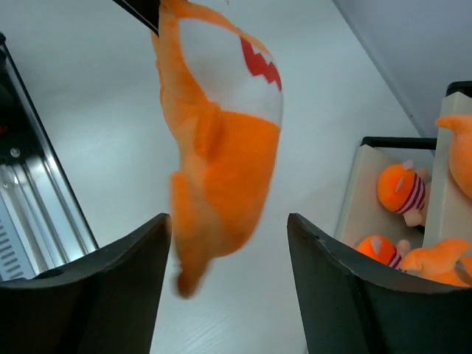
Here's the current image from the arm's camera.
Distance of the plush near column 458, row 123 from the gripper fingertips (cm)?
About 31.6 cm straight-line.

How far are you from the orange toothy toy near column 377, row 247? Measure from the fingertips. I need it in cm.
The gap is 39.4 cm.

